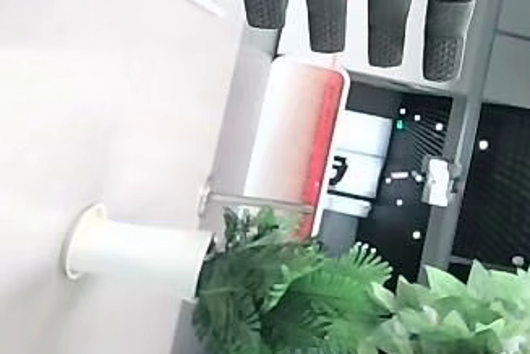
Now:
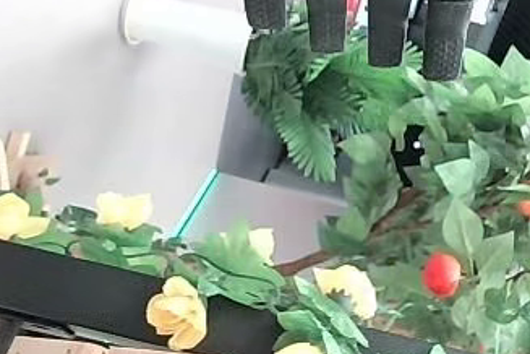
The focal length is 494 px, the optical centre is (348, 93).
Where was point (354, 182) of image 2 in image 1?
out of view
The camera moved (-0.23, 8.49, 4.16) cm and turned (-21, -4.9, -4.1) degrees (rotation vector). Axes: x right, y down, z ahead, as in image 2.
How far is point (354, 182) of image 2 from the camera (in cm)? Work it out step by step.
Same point in image 1: out of view, so can't triangulate
Depth ≈ 121.7 cm
